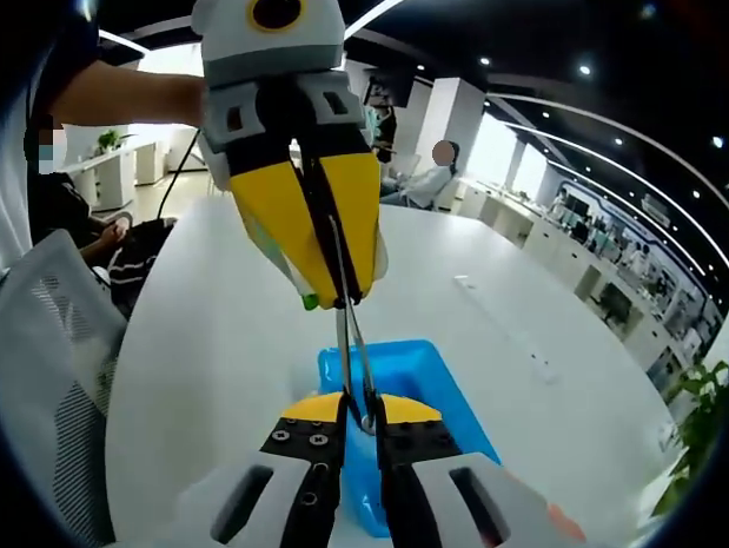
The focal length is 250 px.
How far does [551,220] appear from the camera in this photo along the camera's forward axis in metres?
3.525

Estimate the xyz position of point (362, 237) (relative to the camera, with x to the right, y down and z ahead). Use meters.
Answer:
(-0.001, -0.012, 0.078)

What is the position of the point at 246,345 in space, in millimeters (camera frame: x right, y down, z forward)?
(-132, 80, 249)

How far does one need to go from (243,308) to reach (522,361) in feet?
1.404

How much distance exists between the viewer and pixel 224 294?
0.307m

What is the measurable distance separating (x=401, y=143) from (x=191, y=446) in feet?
14.500

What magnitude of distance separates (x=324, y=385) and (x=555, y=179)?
654.7cm

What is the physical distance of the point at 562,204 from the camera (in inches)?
142.85

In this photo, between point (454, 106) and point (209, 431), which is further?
point (454, 106)

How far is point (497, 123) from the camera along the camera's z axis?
3784 millimetres

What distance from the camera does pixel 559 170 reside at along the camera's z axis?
4204 mm

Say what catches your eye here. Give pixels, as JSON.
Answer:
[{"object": "thin metal tweezers", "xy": [344, 348]}]

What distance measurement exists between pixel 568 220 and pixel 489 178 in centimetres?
185.0

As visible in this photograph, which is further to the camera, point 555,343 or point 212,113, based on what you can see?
point 555,343

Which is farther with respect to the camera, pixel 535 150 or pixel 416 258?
pixel 535 150

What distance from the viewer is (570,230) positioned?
3574mm

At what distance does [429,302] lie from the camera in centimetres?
41.0

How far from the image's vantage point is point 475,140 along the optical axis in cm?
373.3
